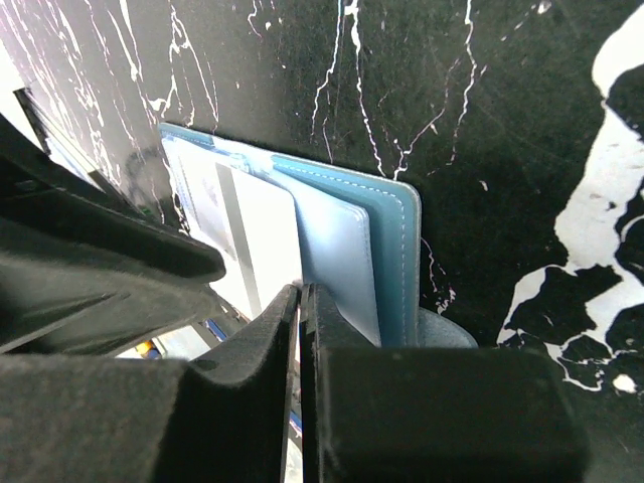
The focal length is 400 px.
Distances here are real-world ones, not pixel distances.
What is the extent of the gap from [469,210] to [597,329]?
36mm

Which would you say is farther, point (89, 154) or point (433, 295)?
point (89, 154)

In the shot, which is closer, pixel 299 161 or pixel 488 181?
pixel 488 181

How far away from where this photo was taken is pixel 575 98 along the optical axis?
0.212 ft

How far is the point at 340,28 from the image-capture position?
0.093 metres

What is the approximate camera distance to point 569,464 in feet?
0.095

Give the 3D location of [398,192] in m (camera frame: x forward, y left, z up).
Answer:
(0.100, -0.019, 0.013)

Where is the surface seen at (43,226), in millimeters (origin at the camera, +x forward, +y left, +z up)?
(133, 95, 6)

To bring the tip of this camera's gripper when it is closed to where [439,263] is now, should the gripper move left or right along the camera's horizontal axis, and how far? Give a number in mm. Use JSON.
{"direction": "right", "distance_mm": 39}

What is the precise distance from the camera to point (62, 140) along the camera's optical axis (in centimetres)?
45.3

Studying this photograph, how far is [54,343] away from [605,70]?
185mm

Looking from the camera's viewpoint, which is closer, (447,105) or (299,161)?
(447,105)

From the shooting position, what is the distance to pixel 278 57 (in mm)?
114

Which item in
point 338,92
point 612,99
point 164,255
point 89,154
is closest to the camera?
point 612,99

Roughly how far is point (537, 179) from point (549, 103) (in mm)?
14

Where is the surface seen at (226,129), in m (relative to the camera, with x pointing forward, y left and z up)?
(0.156, 0.038, 0.046)

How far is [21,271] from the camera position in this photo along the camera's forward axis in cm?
13.0

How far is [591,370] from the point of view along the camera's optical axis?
0.286ft

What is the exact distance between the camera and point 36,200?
0.460 ft

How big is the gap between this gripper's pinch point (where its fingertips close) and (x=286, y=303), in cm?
2.9

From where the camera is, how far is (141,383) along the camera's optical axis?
32 mm

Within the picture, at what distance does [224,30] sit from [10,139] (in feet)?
0.297

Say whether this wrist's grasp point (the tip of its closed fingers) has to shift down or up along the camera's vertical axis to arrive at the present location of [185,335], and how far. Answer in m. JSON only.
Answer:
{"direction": "down", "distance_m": 0.088}

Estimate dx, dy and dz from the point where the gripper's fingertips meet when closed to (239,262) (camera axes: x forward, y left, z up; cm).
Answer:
(3.5, 3.0, 0.9)

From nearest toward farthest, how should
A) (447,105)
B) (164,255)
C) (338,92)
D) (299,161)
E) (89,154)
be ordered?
(447,105), (338,92), (299,161), (164,255), (89,154)

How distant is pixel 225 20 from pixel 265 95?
25mm

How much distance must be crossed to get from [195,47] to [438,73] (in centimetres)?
10.2
